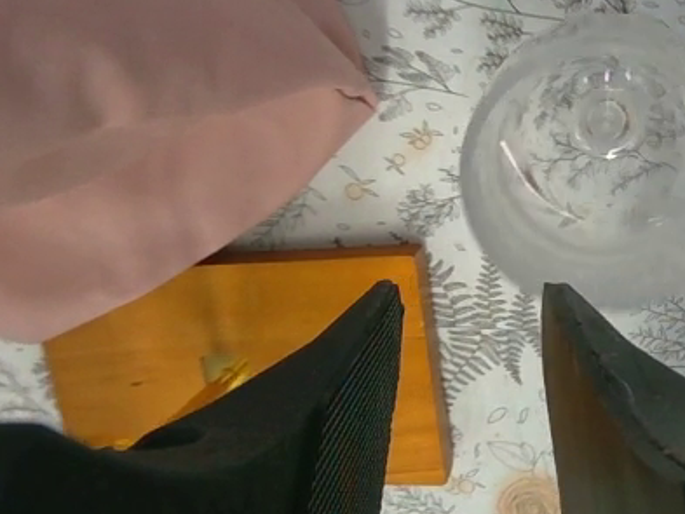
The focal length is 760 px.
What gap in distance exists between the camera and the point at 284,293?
37.1cm

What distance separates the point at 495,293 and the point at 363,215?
0.074 m

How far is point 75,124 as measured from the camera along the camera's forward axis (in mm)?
200

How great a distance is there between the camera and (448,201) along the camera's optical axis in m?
0.349

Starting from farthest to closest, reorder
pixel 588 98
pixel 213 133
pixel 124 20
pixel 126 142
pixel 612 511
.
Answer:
1. pixel 213 133
2. pixel 588 98
3. pixel 126 142
4. pixel 124 20
5. pixel 612 511

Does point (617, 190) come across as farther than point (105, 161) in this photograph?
Yes

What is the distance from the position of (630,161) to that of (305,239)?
0.161 m

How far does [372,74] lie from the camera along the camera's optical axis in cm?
34.2

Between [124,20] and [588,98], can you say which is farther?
[588,98]

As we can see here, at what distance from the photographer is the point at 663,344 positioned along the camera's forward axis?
33.4 cm

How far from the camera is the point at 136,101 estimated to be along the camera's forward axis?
0.209 meters

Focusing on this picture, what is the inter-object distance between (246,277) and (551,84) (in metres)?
0.170

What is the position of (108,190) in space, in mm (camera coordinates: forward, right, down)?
(367, -105, -31)

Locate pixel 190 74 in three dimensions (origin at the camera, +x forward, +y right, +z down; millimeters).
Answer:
(220, -42, -52)

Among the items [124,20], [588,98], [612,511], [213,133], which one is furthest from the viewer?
[213,133]

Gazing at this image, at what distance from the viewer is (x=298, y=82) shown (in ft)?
0.854

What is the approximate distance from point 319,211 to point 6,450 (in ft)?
1.110

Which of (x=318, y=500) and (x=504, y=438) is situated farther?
(x=504, y=438)

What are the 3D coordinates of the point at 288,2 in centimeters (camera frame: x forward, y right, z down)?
(26.6, -1.8, -8.9)

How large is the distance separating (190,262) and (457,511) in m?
0.188

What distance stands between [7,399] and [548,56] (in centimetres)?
36.8

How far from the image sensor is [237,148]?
0.337 meters

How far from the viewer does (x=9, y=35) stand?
173mm
